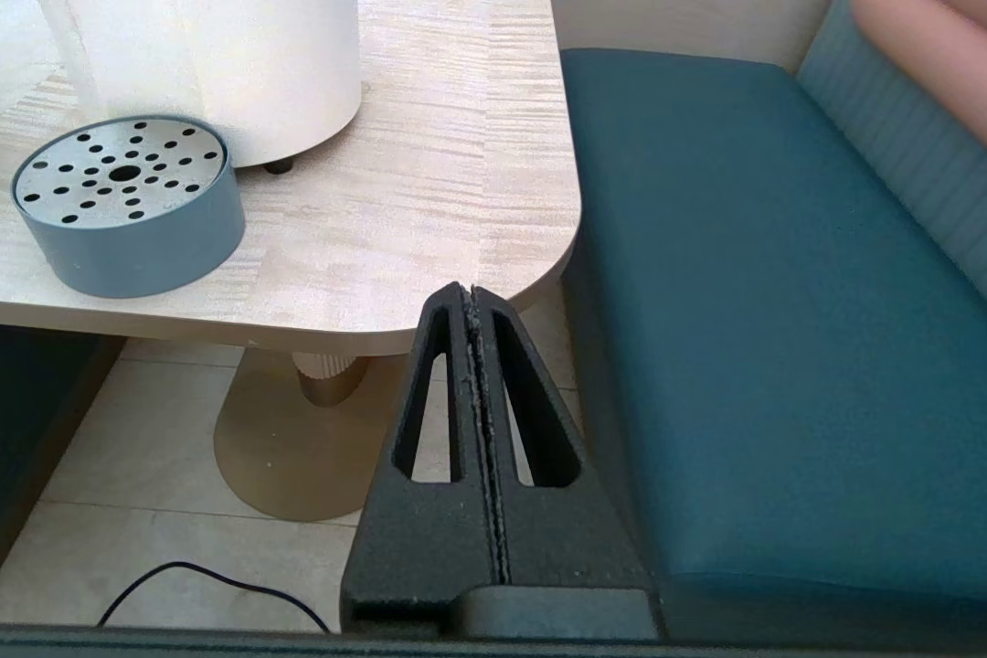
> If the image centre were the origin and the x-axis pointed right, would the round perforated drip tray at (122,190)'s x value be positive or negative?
negative
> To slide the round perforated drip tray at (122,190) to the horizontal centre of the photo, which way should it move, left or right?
right
